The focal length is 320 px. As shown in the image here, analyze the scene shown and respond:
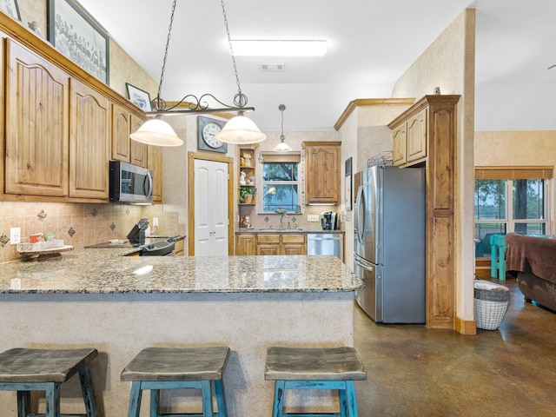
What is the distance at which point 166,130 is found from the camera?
2.09m

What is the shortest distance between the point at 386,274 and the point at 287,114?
10.7 ft

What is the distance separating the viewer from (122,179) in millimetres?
3002

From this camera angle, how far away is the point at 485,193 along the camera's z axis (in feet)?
19.0

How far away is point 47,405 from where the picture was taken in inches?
48.9

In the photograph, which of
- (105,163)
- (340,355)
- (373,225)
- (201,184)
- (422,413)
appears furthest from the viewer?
(201,184)

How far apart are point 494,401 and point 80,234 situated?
11.3ft

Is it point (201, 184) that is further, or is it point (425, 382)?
point (201, 184)

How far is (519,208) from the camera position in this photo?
5.73 metres

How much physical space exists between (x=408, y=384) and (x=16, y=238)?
9.45 feet

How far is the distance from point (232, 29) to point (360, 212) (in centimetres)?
241

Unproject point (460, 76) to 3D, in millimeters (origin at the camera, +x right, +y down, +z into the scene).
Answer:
(1748, -1272, 3061)

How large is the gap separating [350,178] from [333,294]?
3313 mm

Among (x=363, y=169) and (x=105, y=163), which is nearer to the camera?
(x=105, y=163)

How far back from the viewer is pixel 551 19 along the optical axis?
9.93 ft

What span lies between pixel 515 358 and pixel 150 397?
2.76 metres

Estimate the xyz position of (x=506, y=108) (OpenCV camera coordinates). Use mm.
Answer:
(3664, -1612, 5121)

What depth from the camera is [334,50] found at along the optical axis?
3717mm

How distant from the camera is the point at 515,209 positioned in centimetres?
573

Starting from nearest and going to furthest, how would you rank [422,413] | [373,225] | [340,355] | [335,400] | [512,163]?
[340,355]
[335,400]
[422,413]
[373,225]
[512,163]

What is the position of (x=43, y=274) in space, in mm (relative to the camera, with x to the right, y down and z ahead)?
(-1278, 358, 1739)

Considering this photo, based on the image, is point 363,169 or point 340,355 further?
point 363,169

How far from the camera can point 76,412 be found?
5.30ft
